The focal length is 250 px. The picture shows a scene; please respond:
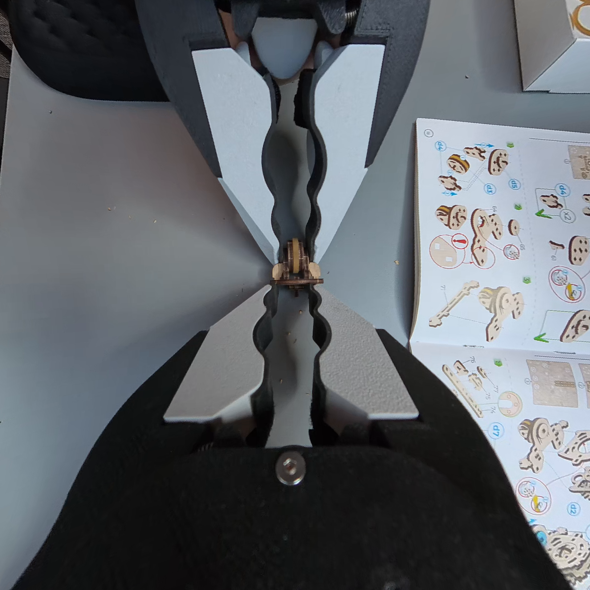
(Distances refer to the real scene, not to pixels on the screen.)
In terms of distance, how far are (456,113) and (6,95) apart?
0.45 meters

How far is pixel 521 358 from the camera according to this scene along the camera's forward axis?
0.517 ft

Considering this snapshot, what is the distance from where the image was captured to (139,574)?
0.125 ft

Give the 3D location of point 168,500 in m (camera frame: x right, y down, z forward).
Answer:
(-0.023, 0.038, 0.046)

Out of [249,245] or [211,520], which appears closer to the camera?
[211,520]

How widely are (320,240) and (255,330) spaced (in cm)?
6.7

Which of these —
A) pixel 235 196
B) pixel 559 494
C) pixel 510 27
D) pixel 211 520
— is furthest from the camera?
pixel 510 27

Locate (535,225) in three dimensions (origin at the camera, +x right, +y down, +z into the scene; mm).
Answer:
(154, -45, 159)

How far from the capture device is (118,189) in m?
0.16

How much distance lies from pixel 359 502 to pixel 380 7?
13.6cm

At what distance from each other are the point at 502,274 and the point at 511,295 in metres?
0.01

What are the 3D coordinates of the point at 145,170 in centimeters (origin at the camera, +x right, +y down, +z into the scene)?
(-9.9, -8.3, 16.5)

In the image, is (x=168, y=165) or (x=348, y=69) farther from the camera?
(x=168, y=165)

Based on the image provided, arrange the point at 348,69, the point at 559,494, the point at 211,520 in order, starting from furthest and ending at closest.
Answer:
the point at 559,494
the point at 348,69
the point at 211,520

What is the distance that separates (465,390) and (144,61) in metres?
0.28

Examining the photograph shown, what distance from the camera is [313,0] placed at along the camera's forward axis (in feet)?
0.25

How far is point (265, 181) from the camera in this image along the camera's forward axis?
0.11 meters

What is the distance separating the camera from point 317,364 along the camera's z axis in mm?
78

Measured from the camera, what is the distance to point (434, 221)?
158mm

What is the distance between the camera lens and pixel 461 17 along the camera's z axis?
0.18 metres

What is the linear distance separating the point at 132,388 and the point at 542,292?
0.26m

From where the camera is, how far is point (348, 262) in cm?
16.3

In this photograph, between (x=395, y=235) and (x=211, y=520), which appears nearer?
(x=211, y=520)
